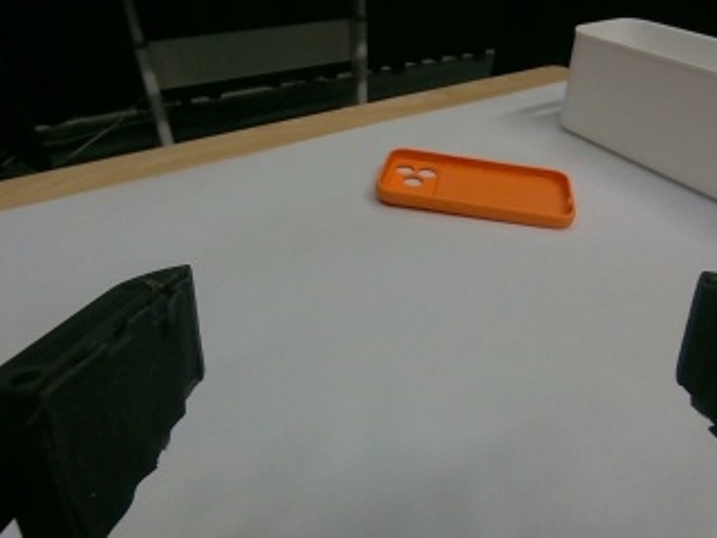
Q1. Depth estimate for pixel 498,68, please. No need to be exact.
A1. 1.58 metres

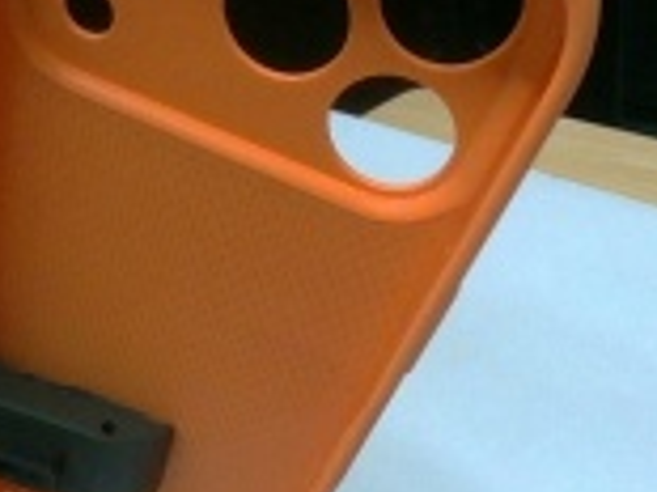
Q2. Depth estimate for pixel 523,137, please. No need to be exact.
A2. 0.11 metres

